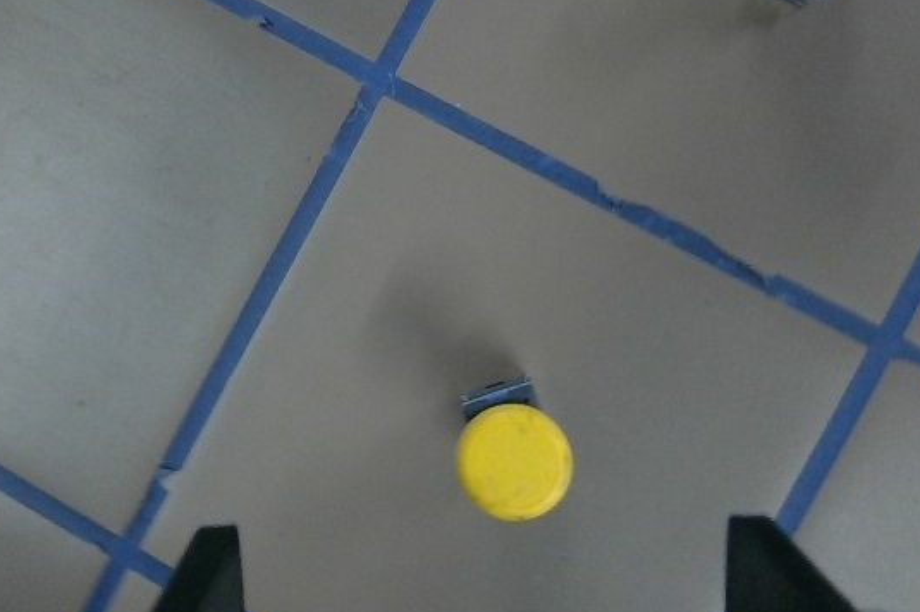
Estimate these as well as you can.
How far does the arm still need to advance before the fingertips are even with the yellow cap? Answer: about 10.4 centimeters
Looking at this frame, should the TCP go left to align with the yellow cap? Yes or no? Answer: no
